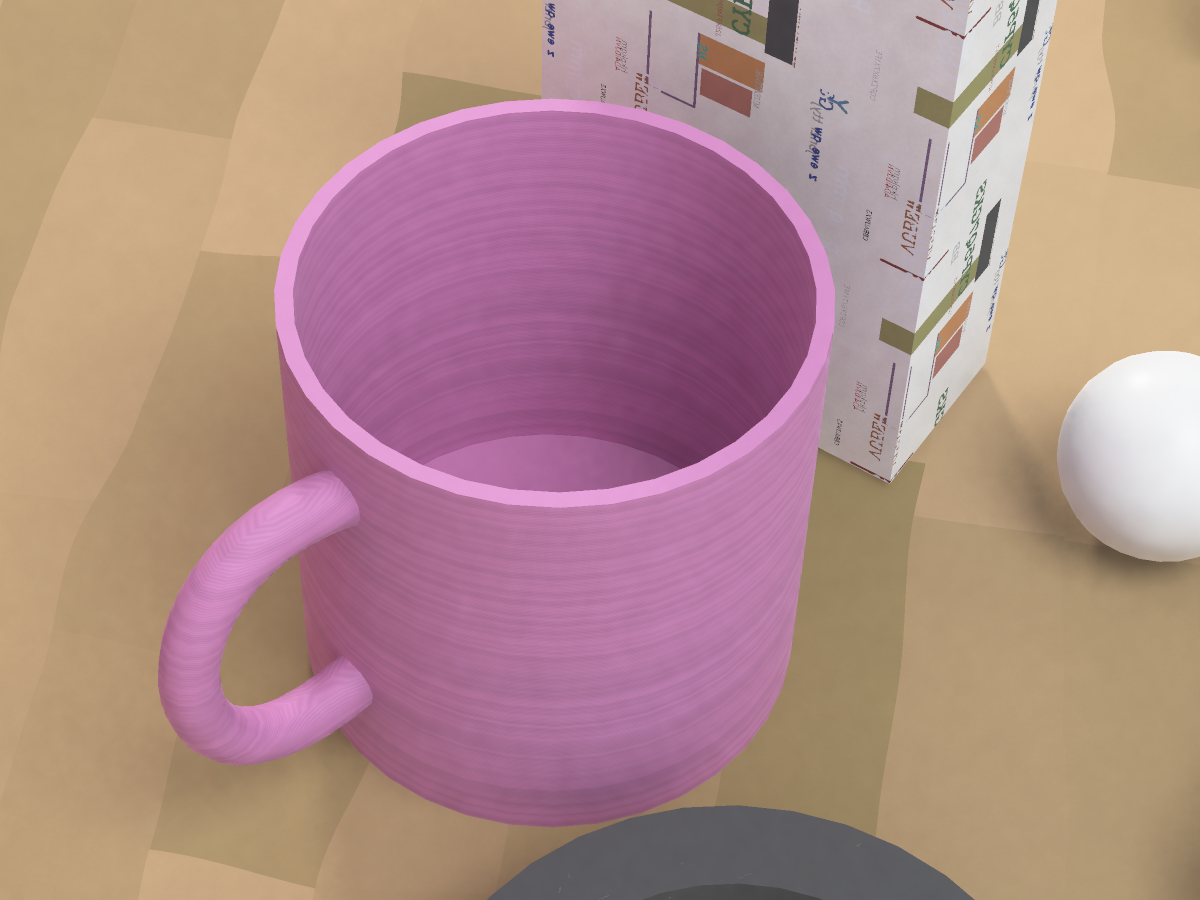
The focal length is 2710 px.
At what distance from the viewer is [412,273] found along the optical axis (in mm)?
485

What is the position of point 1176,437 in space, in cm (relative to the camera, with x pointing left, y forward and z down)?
(-10.5, 49.2, -0.2)

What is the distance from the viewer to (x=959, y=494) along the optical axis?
0.530 meters

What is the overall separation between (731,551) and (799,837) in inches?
2.04

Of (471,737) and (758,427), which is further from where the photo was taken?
(471,737)

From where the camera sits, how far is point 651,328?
50.3 cm

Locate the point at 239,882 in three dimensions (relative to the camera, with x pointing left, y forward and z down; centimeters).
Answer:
(6.3, 47.0, 7.5)

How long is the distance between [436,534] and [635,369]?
0.101m

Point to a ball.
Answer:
(1137,456)

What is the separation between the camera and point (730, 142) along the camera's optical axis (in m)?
0.492

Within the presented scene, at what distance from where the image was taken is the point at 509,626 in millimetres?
434

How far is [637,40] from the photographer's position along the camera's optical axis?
489 millimetres

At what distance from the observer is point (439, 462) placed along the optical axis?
0.527m

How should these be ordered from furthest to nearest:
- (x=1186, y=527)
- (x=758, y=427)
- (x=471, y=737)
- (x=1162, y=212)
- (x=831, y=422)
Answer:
(x=1162, y=212), (x=831, y=422), (x=1186, y=527), (x=471, y=737), (x=758, y=427)

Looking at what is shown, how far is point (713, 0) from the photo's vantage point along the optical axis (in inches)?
18.54

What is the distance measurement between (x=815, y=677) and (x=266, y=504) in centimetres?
12.5

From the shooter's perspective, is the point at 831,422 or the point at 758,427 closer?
the point at 758,427

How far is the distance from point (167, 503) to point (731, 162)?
0.451 ft
